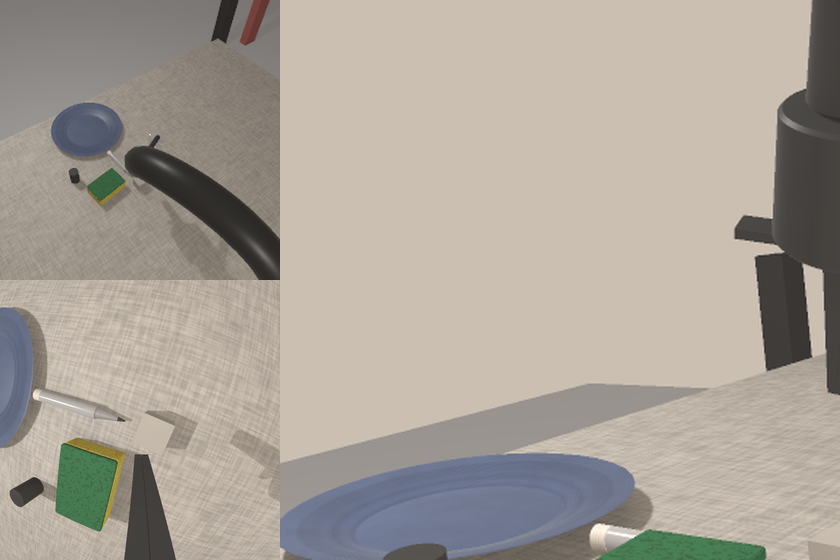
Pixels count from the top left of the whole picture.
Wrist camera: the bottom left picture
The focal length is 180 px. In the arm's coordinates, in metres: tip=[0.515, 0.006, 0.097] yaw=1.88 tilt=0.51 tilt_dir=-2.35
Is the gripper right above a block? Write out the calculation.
Block: pixel (154, 432)
Going straight down, the gripper lands at: (152, 436)
Offset right in the picture ≈ 0.001 m
Offset up in the picture ≈ 0.004 m
Picture right, in the arm's axes = (cos(yaw), sin(yaw)) = (cos(1.88), sin(1.88)) = (-0.304, 0.953)
Picture up, in the arm's axes = (-sin(yaw), cos(yaw)) = (-0.953, -0.304)
Move = offset right × picture right + offset up × picture up = 0.001 × (-0.304, 0.953) + 0.004 × (-0.953, -0.304) = (-0.004, 0.000) m
New position = tip + move = (0.515, 0.006) + (-0.004, 0.000) = (0.511, 0.006) m
Length of the move = √((-0.004)² + 0.000²) = 0.004 m
Lined up (within 0.02 m)? 0.004 < 0.02, so yes
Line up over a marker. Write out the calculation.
Marker: pixel (74, 405)
Going straight down, the gripper lands at: (152, 436)
Offset right in the picture ≈ -0.096 m
Offset up in the picture ≈ 0.029 m
Picture right, in the arm's axes = (cos(yaw), sin(yaw)) = (cos(1.88), sin(1.88)) = (-0.304, 0.953)
Picture up, in the arm's axes = (-sin(yaw), cos(yaw)) = (-0.953, -0.304)
Move = offset right × picture right + offset up × picture up = -0.096 × (-0.304, 0.953) + 0.029 × (-0.953, -0.304) = (0.002, -0.100) m
New position = tip + move = (0.515, 0.006) + (0.002, -0.100) = (0.517, -0.094) m
Length of the move = √(0.002² + (-0.100)²) = 0.100 m
Lined up before moving (within 0.02 m)? 0.100 ≥ 0.02, so no
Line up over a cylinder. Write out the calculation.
Cylinder: pixel (26, 492)
Going straight down, the gripper lands at: (152, 436)
Offset right in the picture ≈ -0.177 m
Offset up in the picture ≈ -0.098 m
Picture right, in the arm's axes = (cos(yaw), sin(yaw)) = (cos(1.88), sin(1.88)) = (-0.304, 0.953)
Picture up, in the arm's axes = (-sin(yaw), cos(yaw)) = (-0.953, -0.304)
Move = offset right × picture right + offset up × picture up = -0.177 × (-0.304, 0.953) + (-0.098) × (-0.953, -0.304) = (0.147, -0.139) m
New position = tip + move = (0.515, 0.006) + (0.147, -0.139) = (0.662, -0.133) m
Length of the move = √(0.147² + (-0.139)²) = 0.202 m
Lined up before moving (within 0.02 m)? 0.202 ≥ 0.02, so no
